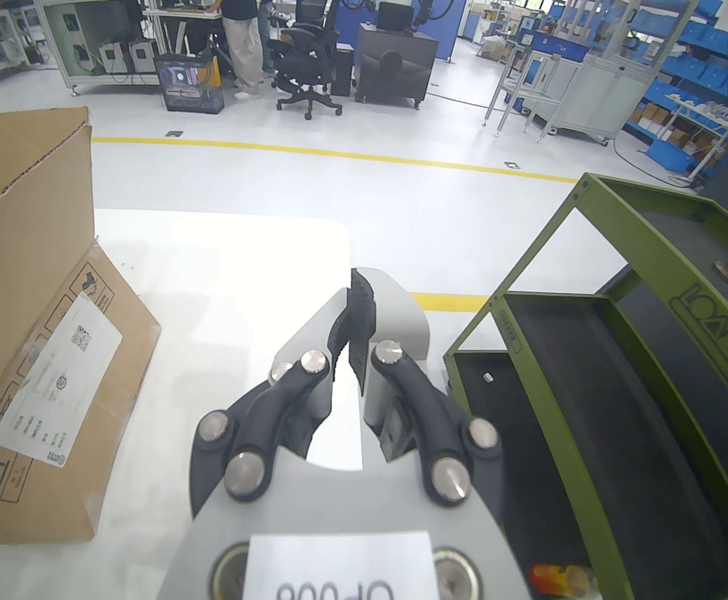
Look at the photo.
* **the spot at pixel (338,220) camera range:** 1.6 m
* **direct distance the spot at pixel (212,149)–the spot at pixel (164,94):** 0.8 m
* **depth of the spot at pixel (499,192):** 2.1 m
* **depth to the spot at pixel (139,40):** 2.3 m
* **depth to the spot at pixel (212,149):** 2.0 m
